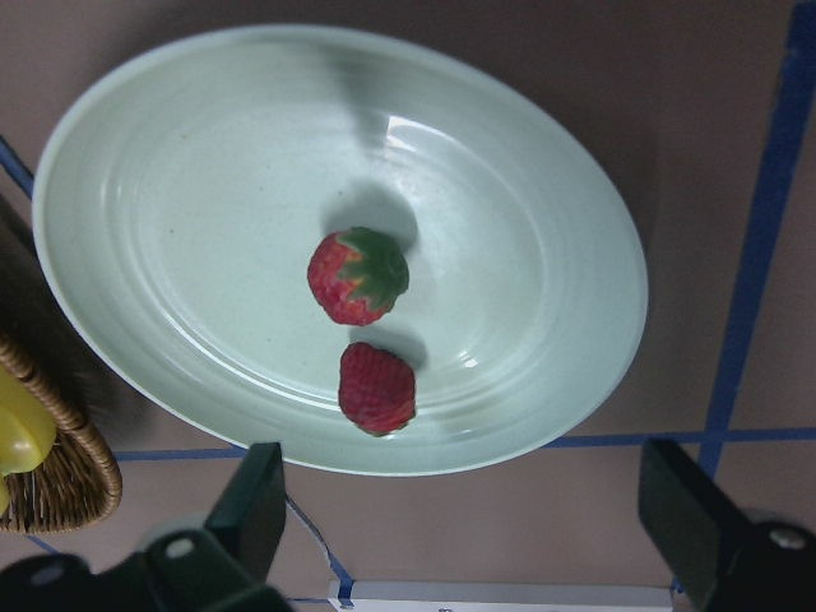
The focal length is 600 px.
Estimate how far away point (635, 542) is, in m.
0.358
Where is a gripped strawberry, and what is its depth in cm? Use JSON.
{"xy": [378, 388], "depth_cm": 22.9}
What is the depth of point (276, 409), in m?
0.264
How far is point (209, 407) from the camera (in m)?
0.252
